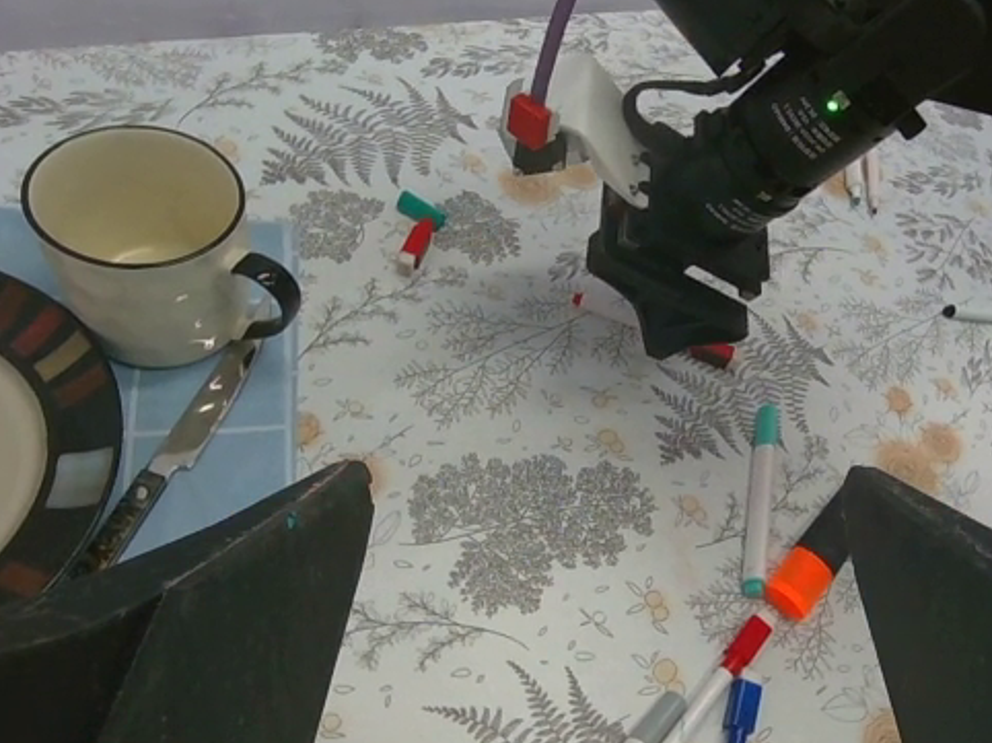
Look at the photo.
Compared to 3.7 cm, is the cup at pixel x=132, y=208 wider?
yes
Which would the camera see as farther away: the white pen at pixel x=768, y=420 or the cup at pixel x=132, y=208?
the white pen
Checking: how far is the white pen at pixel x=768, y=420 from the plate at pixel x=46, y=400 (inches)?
14.8 in
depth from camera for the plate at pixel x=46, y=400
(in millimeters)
368 mm
